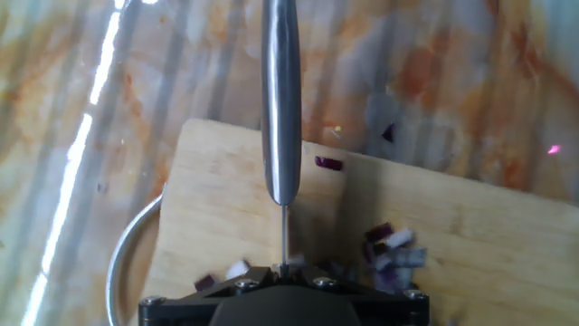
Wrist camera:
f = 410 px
Input: How far apart, point to point, are the knife handle at (280, 91) and point (129, 34)?
Output: 21.6 centimetres
Input: i need the depth for the knife handle at (280, 91)
Output: 15.6 centimetres
Input: How far does point (240, 140) lie from the point of view of this shot?
Output: 29.1 centimetres
Input: From this vantage point, how far off is point (244, 42)?
Output: 31.6 centimetres
Input: what is distance of point (182, 29) to the camera
Output: 31.9 centimetres
Input: At what distance from the camera does point (502, 209) appear?
Output: 28.2 centimetres
Input: How far back from the lens is point (458, 127)?
Output: 30.4 centimetres
